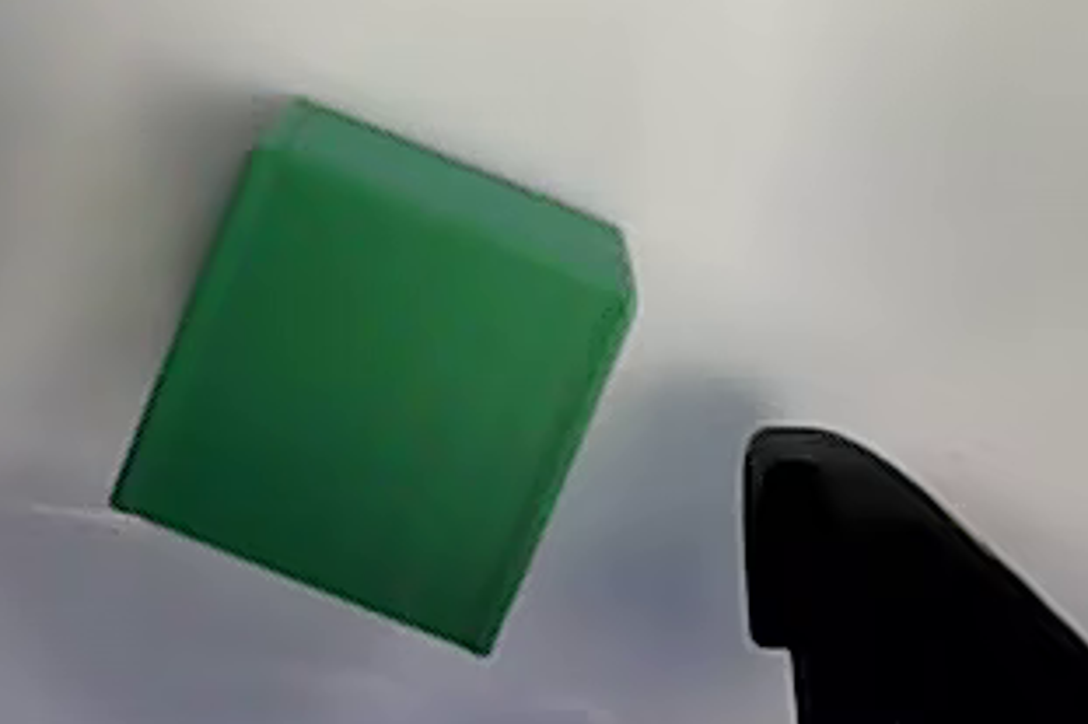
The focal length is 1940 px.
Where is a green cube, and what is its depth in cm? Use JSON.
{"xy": [400, 337], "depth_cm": 9.4}
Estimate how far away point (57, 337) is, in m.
0.115
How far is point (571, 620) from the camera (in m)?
0.115
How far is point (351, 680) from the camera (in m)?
0.115
